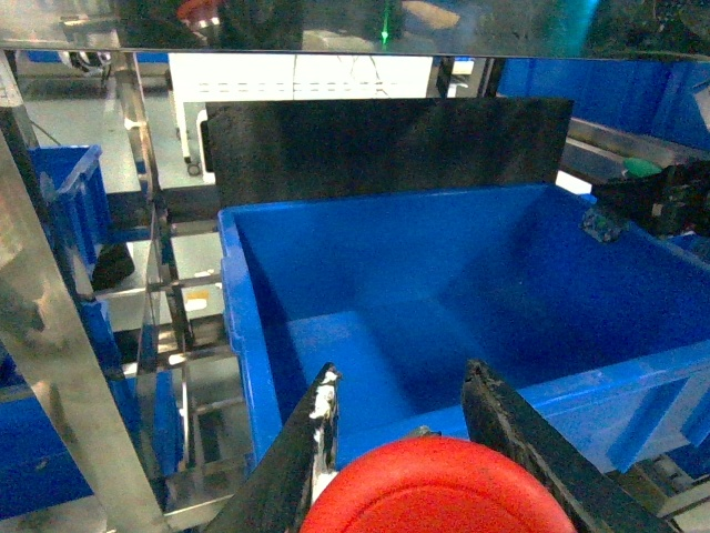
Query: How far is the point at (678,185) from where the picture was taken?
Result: 47.6 centimeters
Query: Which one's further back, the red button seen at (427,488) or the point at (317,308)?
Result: the point at (317,308)
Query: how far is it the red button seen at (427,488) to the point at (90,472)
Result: 32.6 centimeters
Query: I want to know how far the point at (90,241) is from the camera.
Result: 72.7 centimeters
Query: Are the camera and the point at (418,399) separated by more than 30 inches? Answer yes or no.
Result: no
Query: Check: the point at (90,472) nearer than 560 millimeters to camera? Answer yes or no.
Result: yes
